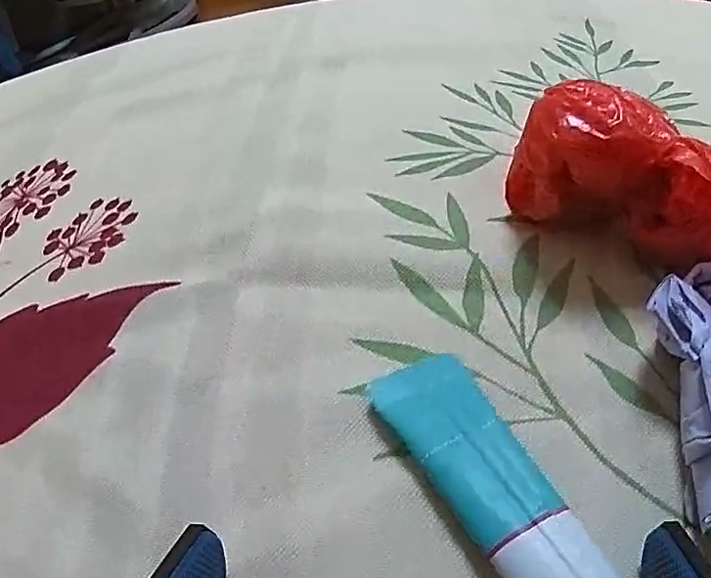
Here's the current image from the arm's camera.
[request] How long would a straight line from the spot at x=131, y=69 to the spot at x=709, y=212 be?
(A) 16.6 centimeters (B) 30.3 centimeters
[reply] (B) 30.3 centimeters
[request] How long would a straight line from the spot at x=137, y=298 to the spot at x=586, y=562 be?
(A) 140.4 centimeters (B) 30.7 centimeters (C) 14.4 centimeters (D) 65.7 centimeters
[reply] (C) 14.4 centimeters
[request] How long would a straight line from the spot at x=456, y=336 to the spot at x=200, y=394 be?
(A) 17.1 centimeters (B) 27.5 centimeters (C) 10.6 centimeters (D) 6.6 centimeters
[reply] (D) 6.6 centimeters
